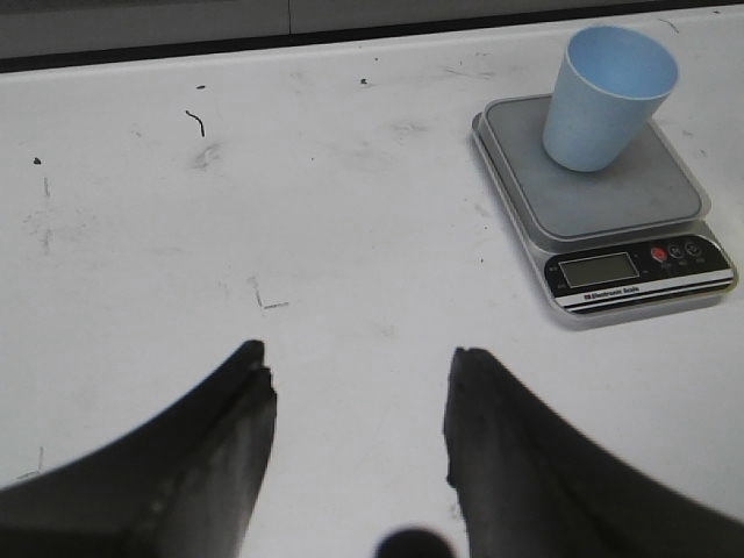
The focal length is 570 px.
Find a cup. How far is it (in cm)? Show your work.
Location: (616, 76)
Edges: (558, 77), (645, 121)
Apparent size = √((645 - 558)² + (121 - 77)²) = 97 px
Real size ≈ 6.4 cm
Depth = focal length × real size / apparent size = 570 × 6.4 / 97 = 37.6 cm
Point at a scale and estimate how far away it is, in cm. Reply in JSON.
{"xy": [621, 249], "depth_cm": 41.6}
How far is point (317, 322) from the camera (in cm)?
38.9
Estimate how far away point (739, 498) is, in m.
0.34
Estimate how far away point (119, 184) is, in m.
0.44
